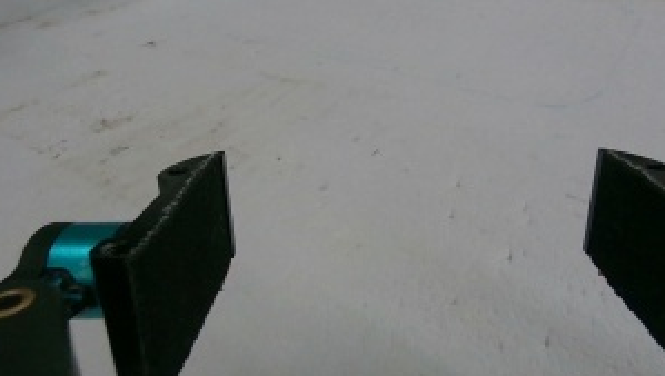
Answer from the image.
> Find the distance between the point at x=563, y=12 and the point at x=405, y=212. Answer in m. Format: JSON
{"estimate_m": 0.241}
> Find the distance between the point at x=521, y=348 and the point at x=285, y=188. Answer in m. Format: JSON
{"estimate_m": 0.110}
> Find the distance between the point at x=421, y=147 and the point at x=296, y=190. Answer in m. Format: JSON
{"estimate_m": 0.061}
